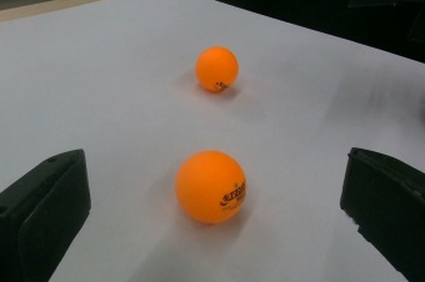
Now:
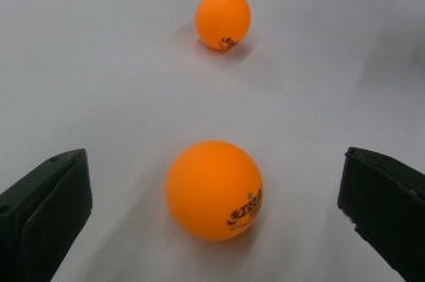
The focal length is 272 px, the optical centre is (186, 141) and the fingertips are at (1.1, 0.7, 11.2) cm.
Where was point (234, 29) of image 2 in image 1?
[226, 75]
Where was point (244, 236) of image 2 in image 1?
[233, 224]
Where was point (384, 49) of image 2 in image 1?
[346, 91]
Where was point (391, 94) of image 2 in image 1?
[352, 123]
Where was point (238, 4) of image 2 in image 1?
[228, 57]
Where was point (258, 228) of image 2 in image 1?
[244, 220]
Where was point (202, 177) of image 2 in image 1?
[202, 172]
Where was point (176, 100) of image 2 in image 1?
[180, 127]
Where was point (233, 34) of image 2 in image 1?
[225, 79]
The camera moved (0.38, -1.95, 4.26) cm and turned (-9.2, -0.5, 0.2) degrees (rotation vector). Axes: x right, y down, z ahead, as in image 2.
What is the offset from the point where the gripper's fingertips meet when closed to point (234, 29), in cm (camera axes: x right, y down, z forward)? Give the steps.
Same point in image 1: (226, 75)
Lens distortion: small
With the camera's turn undone = (226, 75) rotated by (9.2, 0.5, -0.2) degrees = (230, 26)
Shift in x = 230 - 234 = -4 px, too small to triangulate
Depth by eye ≈ 18.2 cm
Right of the camera = (x - centre x) · depth / focal length = (234 - 186) · 18.2 / 272 = 3.2 cm
Down from the camera = (y - centre y) · depth / focal length = (29 - 141) · 18.2 / 272 = -7.5 cm
From the fingertips = (right, down, depth) - fingertips = (3.2, -7.5, 18.2) - (1.1, 0.7, 11.2) = (2.1, -8.2, 7.0) cm
Would the fingertips close on that exact spot? no
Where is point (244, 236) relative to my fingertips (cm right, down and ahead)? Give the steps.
Same point in image 1: (233, 224)
Lens distortion: small
With the camera's turn undone = (233, 224) rotated by (9.2, 0.5, -0.2) degrees = (234, 178)
Shift in y = 178 - 236 = -58 px
Pixels from centre = 178 - 141 = 37 px
Depth = (focal length · move down - pixels from centre · move ahead) / shift = (272 · (-1.95) - 37 · 4.26) / (-58) = (-530.4 - 157.62) / (-58) = -688.02 / (-58) = 11.9 cm
Right of the camera = (x - centre x) · depth / focal length = (244 - 186) · 11.9 / 272 = 2.5 cm
Down from the camera = (y - centre y) · depth / focal length = (236 - 141) · 11.9 / 272 = 4.2 cm
From the fingertips = (right, down, depth) - fingertips = (2.5, 4.2, 11.9) - (1.1, 0.7, 11.2) = (1.4, 3.5, 0.7) cm
Would the fingertips close on that exact spot? no
